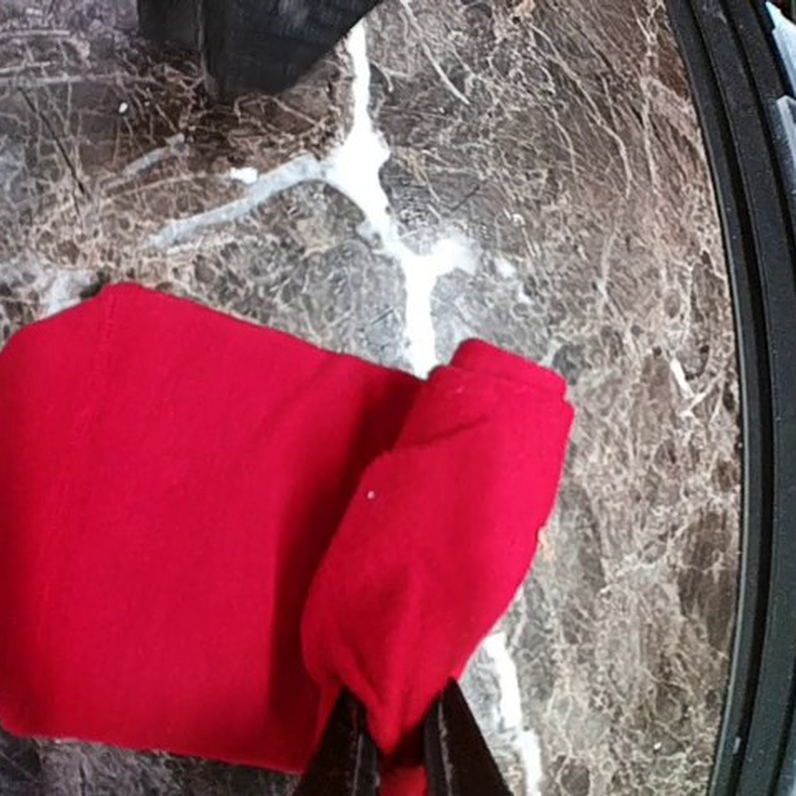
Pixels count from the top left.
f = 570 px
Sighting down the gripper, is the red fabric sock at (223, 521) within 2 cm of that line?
No

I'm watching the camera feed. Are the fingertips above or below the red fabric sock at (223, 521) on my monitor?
Below

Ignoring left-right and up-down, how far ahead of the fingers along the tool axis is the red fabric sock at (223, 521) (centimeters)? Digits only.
1.3

